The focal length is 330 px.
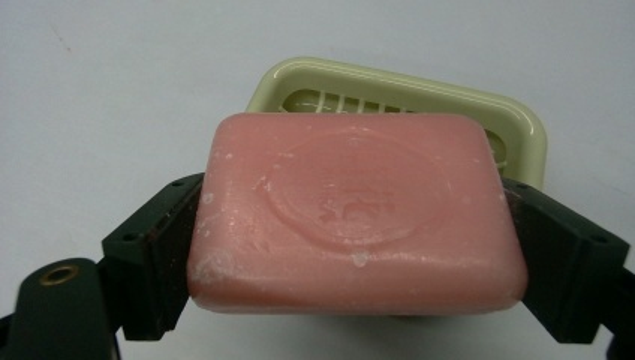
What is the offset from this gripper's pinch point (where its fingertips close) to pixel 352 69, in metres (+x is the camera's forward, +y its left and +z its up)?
(0.036, -0.007, 0.057)

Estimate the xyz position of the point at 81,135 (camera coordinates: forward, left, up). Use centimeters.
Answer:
(19.1, 13.9, 2.6)

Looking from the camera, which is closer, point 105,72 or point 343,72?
point 343,72

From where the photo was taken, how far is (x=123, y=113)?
0.195 metres

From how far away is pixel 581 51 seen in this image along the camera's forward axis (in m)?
0.178

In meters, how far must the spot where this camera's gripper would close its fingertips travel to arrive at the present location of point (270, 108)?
0.065

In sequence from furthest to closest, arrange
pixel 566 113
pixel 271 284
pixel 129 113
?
pixel 129 113
pixel 566 113
pixel 271 284

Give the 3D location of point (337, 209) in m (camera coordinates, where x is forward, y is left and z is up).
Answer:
(0.073, -0.005, -0.007)

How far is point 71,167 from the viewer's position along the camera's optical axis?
183 millimetres

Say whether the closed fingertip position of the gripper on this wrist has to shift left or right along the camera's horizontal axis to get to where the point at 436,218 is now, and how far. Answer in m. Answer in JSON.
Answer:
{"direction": "right", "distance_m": 0.018}

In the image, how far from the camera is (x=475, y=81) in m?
0.178

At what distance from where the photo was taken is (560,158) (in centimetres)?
15.5

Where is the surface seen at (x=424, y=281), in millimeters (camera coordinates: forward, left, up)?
(66, -22, -21)

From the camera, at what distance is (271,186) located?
0.076m

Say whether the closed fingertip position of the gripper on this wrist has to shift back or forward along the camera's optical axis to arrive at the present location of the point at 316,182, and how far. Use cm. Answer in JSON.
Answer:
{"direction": "back", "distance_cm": 3.6}

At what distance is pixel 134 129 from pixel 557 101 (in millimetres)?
233

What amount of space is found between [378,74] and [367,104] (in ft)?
0.052

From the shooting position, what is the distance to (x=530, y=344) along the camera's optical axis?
0.126 m

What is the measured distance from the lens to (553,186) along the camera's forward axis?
15.0cm

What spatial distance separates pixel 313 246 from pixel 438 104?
0.335 ft

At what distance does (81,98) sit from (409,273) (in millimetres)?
227

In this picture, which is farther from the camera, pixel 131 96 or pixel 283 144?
pixel 131 96

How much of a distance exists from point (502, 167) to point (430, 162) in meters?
0.076

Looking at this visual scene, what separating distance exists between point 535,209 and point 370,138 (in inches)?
1.61

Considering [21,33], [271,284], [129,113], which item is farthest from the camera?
[21,33]

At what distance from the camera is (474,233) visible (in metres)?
0.070

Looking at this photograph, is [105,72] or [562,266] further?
[105,72]
